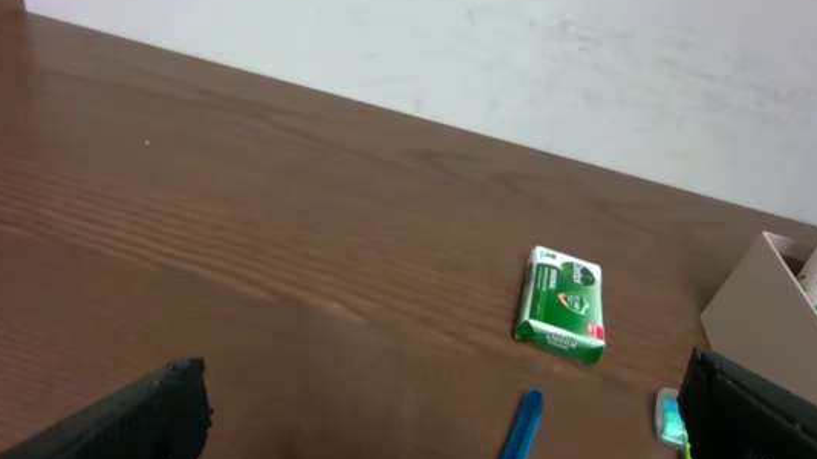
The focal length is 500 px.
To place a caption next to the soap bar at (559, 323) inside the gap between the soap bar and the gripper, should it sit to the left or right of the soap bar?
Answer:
left
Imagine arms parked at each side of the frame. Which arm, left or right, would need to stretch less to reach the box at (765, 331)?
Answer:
right
